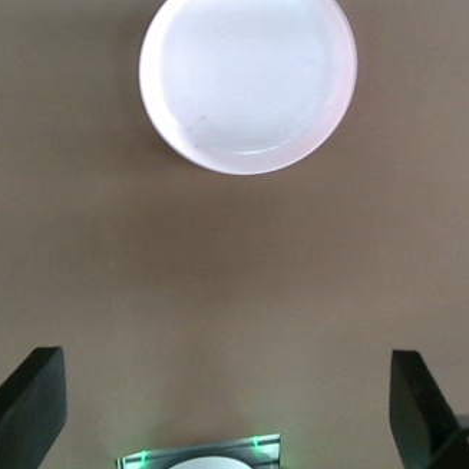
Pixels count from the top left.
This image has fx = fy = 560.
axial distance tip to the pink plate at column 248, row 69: 0.34 meters
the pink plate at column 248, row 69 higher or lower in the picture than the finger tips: Higher
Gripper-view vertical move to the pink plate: Up
